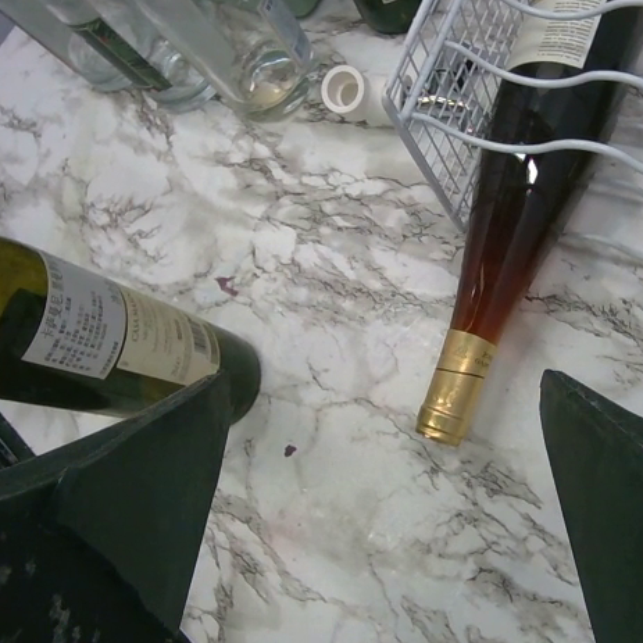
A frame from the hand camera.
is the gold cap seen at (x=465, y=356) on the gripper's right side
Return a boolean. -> True
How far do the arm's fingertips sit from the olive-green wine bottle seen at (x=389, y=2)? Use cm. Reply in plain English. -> The distance from the fingertips to the olive-green wine bottle seen at (x=389, y=2) is 37.7 cm.
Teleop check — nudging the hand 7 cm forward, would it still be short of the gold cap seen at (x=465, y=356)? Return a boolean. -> True
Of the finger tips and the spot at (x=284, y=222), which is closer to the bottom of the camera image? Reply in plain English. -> The finger tips are closer to the bottom edge than the spot at (x=284, y=222).
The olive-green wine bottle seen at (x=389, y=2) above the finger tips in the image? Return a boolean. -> True.
